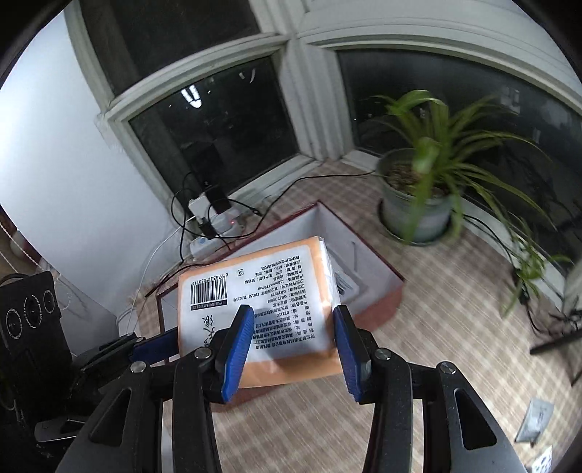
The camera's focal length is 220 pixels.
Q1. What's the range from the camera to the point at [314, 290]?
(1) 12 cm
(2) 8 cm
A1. 1

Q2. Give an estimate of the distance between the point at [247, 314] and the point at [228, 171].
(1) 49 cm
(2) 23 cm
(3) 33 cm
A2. 1

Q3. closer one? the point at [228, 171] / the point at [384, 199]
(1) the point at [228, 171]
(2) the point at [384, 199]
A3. 2

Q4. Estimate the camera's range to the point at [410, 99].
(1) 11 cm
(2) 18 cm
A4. 1

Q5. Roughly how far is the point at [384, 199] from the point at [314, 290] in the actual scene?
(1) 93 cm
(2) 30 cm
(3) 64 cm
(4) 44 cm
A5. 2

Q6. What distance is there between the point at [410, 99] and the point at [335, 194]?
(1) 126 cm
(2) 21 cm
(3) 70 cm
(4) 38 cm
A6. 4

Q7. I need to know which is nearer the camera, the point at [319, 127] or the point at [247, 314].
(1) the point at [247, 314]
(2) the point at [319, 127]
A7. 1

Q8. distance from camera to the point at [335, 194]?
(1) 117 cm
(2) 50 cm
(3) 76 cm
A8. 2

